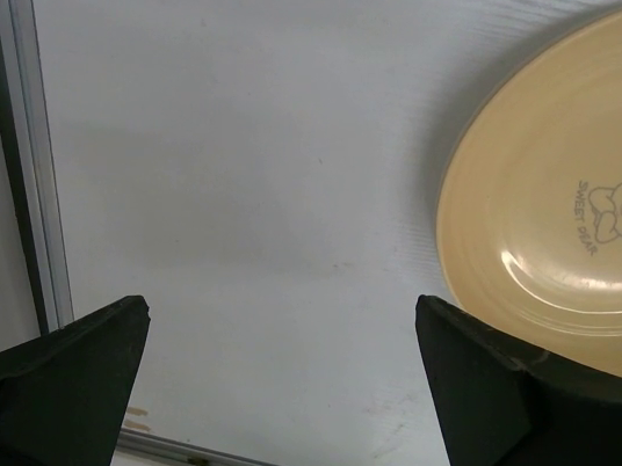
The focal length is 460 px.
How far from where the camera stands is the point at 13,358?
0.089 metres

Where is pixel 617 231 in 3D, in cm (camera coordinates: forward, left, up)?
(24.9, -16.6, 0.1)

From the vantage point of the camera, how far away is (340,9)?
237mm

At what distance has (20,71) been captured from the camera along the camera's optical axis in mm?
299

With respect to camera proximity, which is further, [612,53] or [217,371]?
[217,371]

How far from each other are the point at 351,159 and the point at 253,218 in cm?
7.4

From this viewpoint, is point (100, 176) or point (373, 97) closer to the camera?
point (373, 97)

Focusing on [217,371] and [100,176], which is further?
[217,371]

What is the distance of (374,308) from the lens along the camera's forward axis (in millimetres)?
308

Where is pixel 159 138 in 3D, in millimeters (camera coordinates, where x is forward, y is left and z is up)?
(281, 94, 59)

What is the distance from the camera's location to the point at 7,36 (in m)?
0.294

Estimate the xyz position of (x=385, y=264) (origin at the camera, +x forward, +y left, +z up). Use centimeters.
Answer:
(29.2, -4.8, -2.1)

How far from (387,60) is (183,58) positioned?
113 millimetres

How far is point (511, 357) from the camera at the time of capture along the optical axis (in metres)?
0.091

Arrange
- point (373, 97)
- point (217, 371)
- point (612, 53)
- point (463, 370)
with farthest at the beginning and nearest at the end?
point (217, 371), point (373, 97), point (612, 53), point (463, 370)

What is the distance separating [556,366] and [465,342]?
0.077ft

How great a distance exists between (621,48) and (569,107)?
0.030 metres

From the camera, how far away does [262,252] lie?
0.994 ft

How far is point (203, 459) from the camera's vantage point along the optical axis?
0.403 meters

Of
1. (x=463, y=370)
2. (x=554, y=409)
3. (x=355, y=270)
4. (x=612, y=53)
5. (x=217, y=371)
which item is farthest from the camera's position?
(x=217, y=371)

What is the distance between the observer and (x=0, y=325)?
38.8cm

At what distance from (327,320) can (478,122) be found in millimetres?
164

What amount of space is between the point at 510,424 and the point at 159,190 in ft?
0.852
